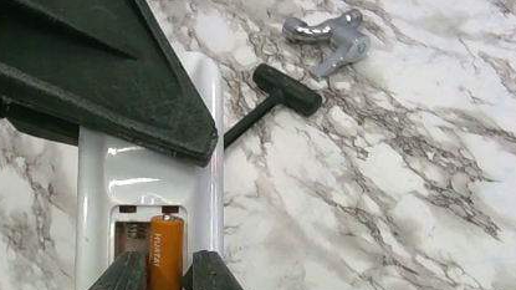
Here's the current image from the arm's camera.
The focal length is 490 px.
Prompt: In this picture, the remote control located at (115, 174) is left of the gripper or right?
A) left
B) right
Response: A

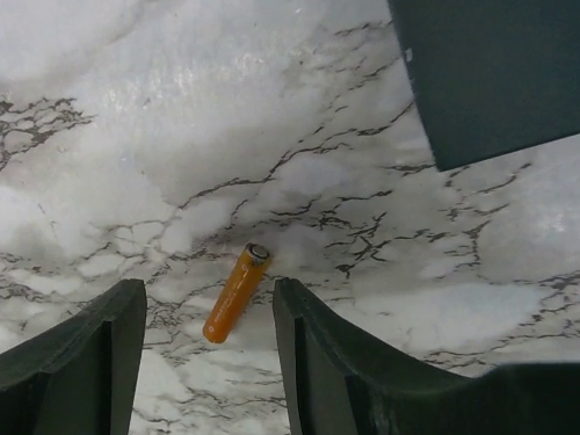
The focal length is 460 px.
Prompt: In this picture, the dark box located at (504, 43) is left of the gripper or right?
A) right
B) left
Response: A

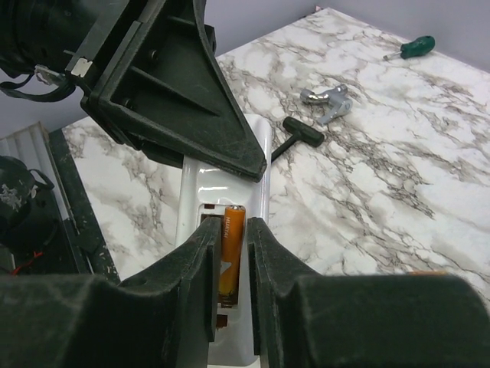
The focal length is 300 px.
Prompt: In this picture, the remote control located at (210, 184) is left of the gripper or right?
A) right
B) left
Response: B

